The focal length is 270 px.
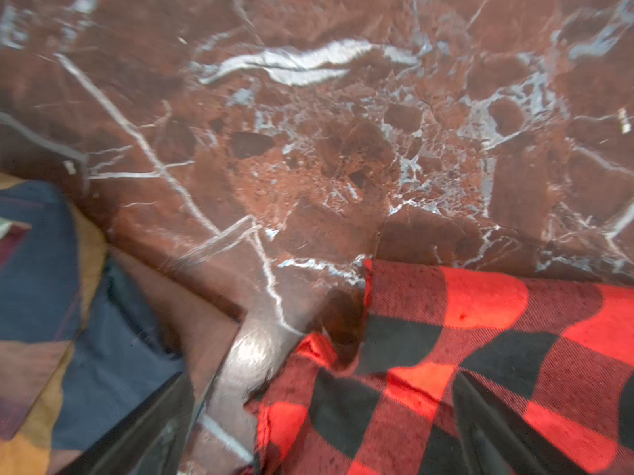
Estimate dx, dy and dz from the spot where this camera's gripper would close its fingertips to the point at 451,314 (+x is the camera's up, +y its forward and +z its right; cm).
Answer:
(1.5, 3.6, 6.6)

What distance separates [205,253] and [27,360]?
112 mm

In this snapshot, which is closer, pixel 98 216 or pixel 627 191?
pixel 627 191

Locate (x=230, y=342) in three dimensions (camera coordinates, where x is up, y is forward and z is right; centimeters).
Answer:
(-6.2, 17.0, -5.4)

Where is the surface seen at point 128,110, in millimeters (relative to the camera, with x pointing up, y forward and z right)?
(74, 167, -116)

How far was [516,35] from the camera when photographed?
137 millimetres

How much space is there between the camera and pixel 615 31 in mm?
131

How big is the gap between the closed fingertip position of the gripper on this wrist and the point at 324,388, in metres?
0.07

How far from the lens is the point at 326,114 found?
153 millimetres

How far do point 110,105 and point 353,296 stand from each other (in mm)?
187

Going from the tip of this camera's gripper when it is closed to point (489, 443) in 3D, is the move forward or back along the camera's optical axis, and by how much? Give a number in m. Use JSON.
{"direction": "back", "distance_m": 0.021}

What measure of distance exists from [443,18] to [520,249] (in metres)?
0.13

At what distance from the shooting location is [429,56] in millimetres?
143

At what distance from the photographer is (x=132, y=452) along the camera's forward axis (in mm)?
68

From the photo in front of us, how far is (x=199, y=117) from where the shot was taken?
162mm

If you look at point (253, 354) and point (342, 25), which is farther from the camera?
point (253, 354)

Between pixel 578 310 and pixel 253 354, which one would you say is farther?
pixel 253 354

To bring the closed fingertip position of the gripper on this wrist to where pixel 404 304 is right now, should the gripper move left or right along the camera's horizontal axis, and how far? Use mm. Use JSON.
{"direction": "right", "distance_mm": 42}

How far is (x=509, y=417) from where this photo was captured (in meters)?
0.07

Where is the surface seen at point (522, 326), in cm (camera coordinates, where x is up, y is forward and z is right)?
(-4.4, 13.8, 10.8)

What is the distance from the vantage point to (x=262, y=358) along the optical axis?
17.9 cm

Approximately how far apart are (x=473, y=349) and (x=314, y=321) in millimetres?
93

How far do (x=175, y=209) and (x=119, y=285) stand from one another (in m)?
0.05

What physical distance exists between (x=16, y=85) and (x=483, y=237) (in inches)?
11.90

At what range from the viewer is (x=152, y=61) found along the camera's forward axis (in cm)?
16.1
